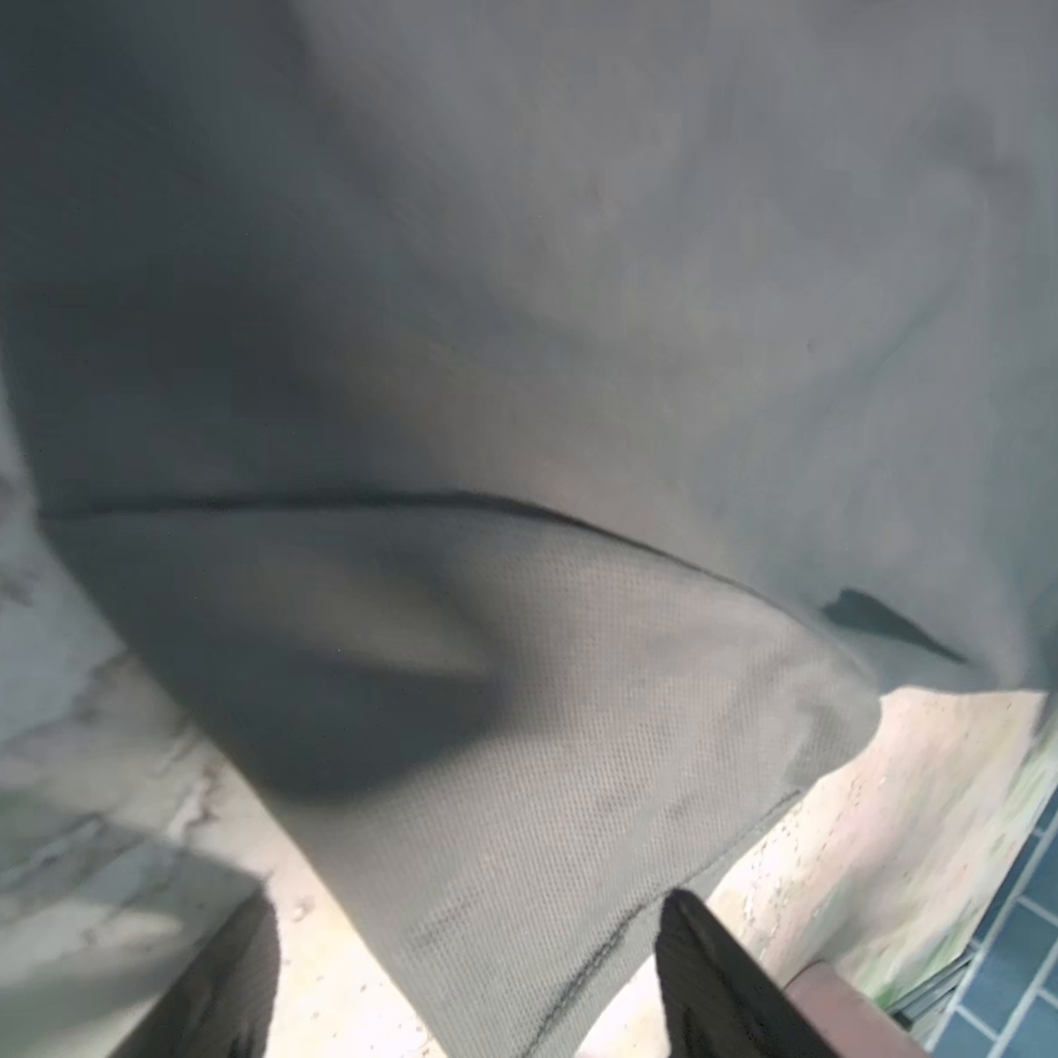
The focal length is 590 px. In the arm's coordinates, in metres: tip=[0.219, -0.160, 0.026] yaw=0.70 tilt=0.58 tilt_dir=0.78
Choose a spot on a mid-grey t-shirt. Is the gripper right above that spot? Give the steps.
Mid-grey t-shirt: pixel (554, 320)
Spot straight below the gripper: (424, 867)
Error right in the picture ≈ 0.024 m
Error up in the picture ≈ 0.081 m
Picture right, in the arm's axes = (cos(yaw), sin(yaw)) = (cos(0.70), sin(0.70)) = (0.765, 0.644)
Picture up, in the arm's axes = (-sin(yaw), cos(yaw)) = (-0.644, 0.765)
Move = error right × picture right + error up × picture up = 0.024 × (0.765, 0.644) + 0.081 × (-0.644, 0.765) = (-0.034, 0.077) m
Goal = tip + move = (0.219, -0.160) + (-0.034, 0.077) = (0.185, -0.083) m
Length of the move = √((-0.034)² + 0.077²) = 0.084 m
Lined up (within 0.02 m)? 0.084 ≥ 0.02, so no
